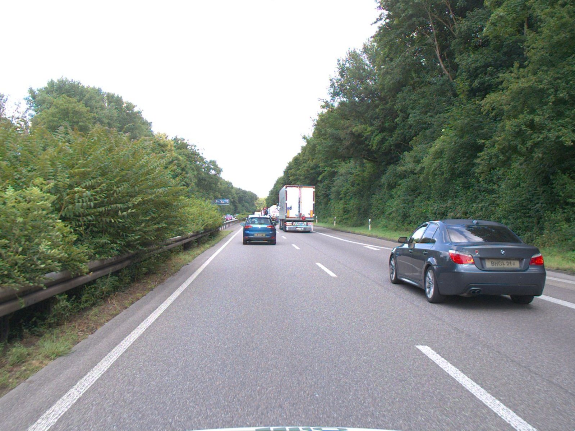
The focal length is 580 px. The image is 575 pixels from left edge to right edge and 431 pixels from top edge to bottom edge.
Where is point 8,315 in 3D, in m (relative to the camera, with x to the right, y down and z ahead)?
(-2.91, 0.99, 5.99)

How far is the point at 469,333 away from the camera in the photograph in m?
7.72

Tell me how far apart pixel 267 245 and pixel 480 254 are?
20.1m

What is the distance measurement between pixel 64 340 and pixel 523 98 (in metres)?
19.0

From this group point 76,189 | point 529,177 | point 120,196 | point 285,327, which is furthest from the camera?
point 529,177

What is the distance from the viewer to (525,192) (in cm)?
2521

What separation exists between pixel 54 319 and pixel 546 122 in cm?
1833

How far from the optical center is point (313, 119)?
5848cm

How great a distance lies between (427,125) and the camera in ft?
129

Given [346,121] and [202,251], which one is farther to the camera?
[346,121]

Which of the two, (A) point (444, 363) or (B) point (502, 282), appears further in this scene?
(B) point (502, 282)

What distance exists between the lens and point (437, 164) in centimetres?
3365

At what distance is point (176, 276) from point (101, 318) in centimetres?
591

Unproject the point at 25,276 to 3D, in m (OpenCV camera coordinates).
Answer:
(-2.79, 0.62, 6.10)

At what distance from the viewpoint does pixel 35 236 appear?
6459 millimetres

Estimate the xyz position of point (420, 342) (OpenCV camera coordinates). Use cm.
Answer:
(162, 148, 715)

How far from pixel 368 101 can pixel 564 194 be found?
3368 centimetres

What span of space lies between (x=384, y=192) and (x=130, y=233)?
46.0 metres

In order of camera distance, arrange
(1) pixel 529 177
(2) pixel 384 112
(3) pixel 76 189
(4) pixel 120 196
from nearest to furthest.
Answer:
(3) pixel 76 189 < (4) pixel 120 196 < (1) pixel 529 177 < (2) pixel 384 112

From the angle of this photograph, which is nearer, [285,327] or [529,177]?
[285,327]

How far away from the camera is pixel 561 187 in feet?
73.1

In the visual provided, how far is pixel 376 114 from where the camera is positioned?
55.4 meters

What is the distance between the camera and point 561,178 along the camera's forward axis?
73.9 ft
